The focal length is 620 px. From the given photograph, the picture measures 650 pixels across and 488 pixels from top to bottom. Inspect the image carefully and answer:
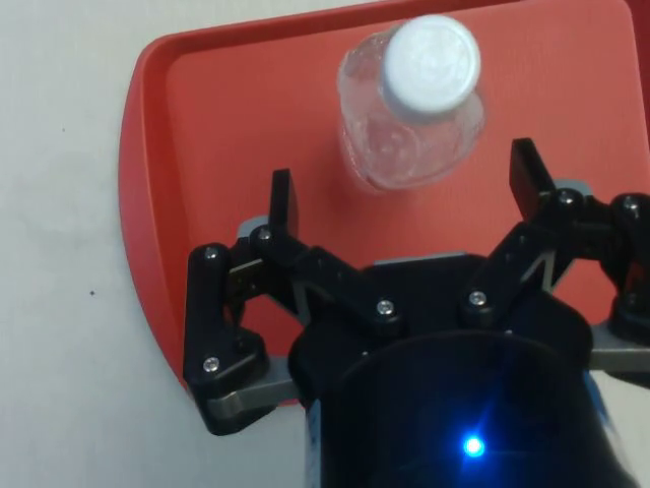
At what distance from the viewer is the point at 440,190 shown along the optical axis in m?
0.431

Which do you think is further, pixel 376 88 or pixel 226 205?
pixel 226 205

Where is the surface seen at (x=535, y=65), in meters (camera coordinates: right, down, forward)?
(0.143, -0.129, 0.425)

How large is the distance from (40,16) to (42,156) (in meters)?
0.097

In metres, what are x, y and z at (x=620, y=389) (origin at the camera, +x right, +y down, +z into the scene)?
(0.203, 0.093, 0.432)

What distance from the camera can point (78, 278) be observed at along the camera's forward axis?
44.3 centimetres

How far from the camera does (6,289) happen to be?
17.55 inches

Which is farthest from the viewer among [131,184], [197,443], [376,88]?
[197,443]

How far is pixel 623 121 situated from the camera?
425 mm

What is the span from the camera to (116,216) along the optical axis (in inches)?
17.33

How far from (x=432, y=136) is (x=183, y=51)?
0.264 m

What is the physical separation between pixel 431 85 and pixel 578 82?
27.1 cm

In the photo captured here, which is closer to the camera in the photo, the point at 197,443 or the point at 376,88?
the point at 376,88

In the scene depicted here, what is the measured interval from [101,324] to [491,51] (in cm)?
33.3

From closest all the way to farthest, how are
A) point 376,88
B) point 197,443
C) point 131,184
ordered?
1. point 376,88
2. point 131,184
3. point 197,443

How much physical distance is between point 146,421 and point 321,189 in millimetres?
208

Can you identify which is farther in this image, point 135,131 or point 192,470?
point 192,470

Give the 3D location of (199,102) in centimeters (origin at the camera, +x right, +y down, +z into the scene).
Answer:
(-8.9, -10.7, 43.4)

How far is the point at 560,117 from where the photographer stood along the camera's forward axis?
0.426 meters

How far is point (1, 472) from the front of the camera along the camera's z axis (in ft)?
1.482

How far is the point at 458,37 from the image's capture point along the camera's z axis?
19.8 cm

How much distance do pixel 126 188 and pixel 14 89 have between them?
11.6 cm

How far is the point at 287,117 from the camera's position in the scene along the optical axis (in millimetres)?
432
